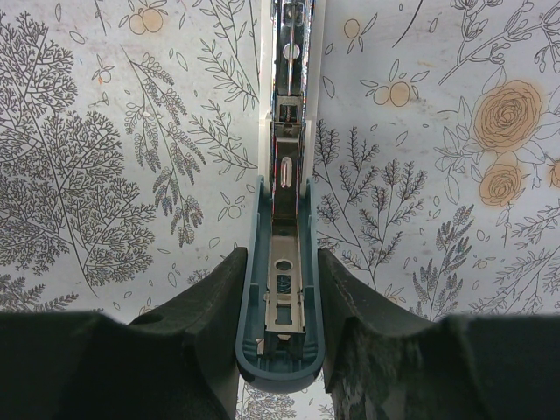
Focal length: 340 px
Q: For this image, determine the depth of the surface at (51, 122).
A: Roughly 178mm.
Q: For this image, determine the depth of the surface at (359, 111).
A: The surface at (359, 111) sits about 186mm away.
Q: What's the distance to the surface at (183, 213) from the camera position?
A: Its depth is about 203mm.
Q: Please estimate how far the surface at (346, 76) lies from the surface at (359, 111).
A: Approximately 19mm.
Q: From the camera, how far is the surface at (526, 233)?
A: Around 223mm.
